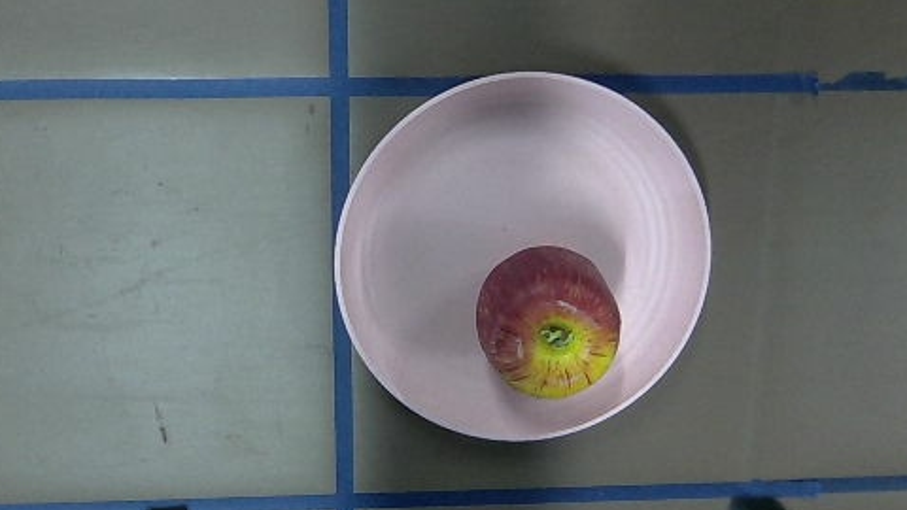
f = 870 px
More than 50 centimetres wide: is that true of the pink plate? No.
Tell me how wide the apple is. I'd estimate 6.8 centimetres.
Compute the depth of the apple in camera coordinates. That's 42.0 centimetres.
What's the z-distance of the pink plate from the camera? I'd say 47.4 centimetres.
